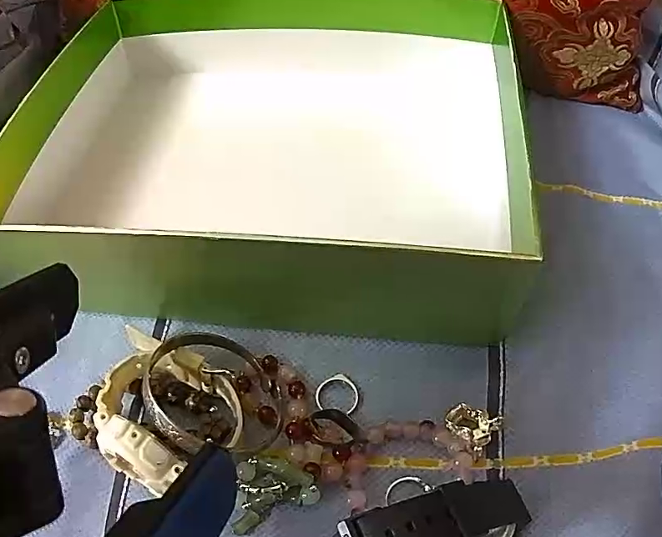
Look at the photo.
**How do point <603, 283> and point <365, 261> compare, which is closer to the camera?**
point <365, 261>

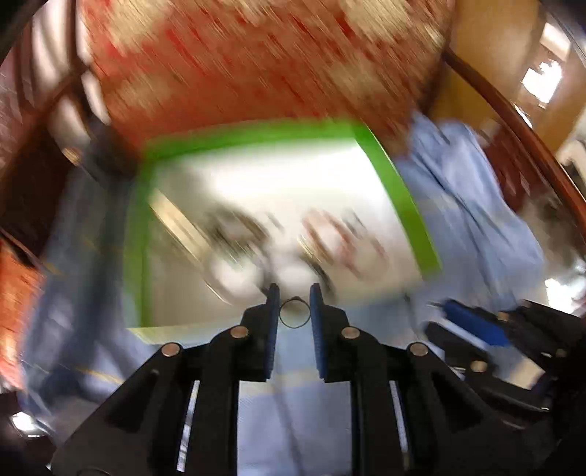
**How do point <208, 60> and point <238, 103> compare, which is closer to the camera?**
point <208, 60>

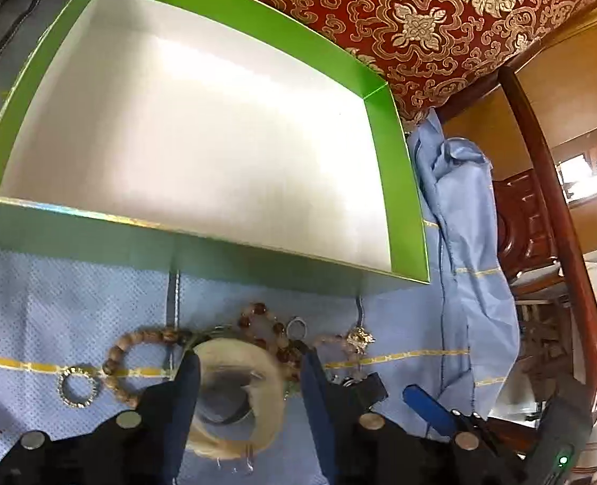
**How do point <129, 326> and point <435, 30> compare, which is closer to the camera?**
point <129, 326>

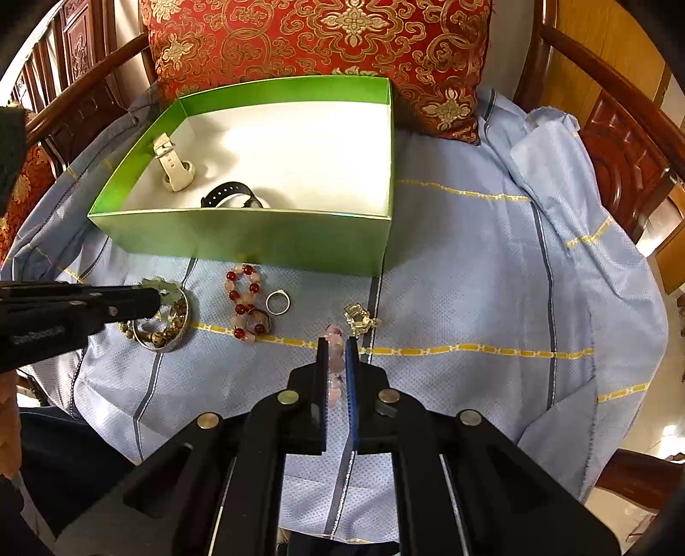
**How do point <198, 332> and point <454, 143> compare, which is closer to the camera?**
point <198, 332>

